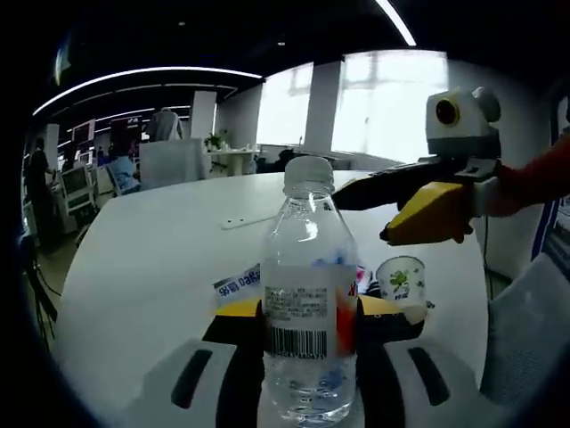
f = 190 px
depth reading for the spot at (379,111):
2.18 m
viewer distance to the white table located at (151,267):
0.25 m
the spot at (347,95) compared to the small floral paper cup located at (400,282), nearer:
the small floral paper cup located at (400,282)
lens-to-white pillar located at (323,105) distance:
2.71 m
